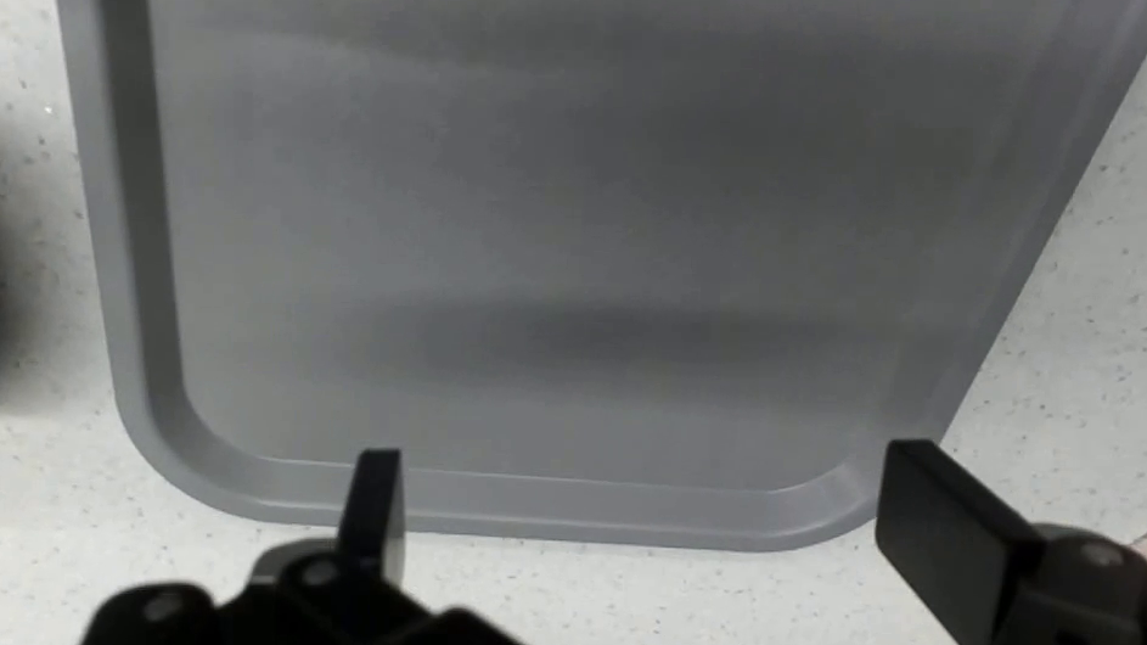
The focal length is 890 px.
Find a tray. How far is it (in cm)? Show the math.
Position in the image: (540, 197)
Endpoints: (95, 251), (1040, 251)
Apparent span = 1040 − 95 = 945 px
True span ≈ 30.8 cm
Distance from the camera = focal length × true span ÷ apparent span = 890 × 30.8 ÷ 945 = 29.0 cm
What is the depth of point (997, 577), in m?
0.122
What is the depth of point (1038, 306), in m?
0.324
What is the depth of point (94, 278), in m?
0.307
